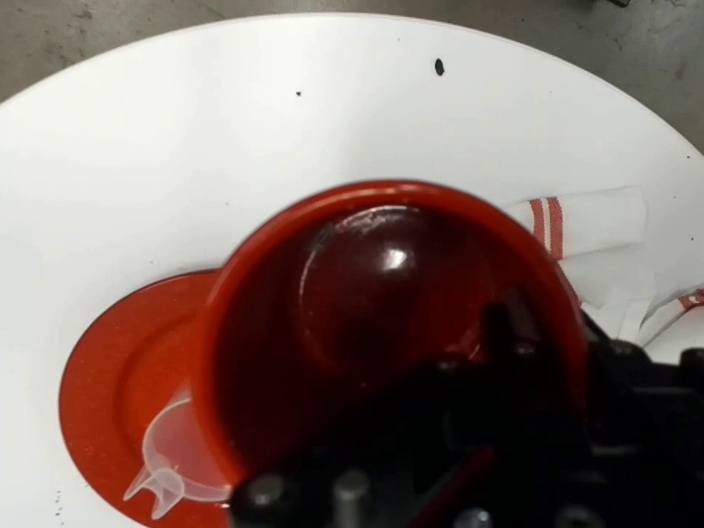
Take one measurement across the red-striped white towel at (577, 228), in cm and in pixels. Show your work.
True size ≈ 4.8 cm
Edge pixels: (573, 193), (581, 253)
Apparent size = sqrt((581 - 573)^2 + (253 - 193)^2) = 61 px
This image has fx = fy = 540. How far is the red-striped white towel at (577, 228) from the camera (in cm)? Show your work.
Distance from the camera = focal length * true size / apparent size = 540 * 4.8 / 61 = 42.5 cm
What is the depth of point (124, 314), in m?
0.394
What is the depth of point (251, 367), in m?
0.158
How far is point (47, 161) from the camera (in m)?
0.378
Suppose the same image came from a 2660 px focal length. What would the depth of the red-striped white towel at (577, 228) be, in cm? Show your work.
Distance from the camera = focal length * true size / apparent size = 2660 * 4.8 / 61 = 209.3 cm
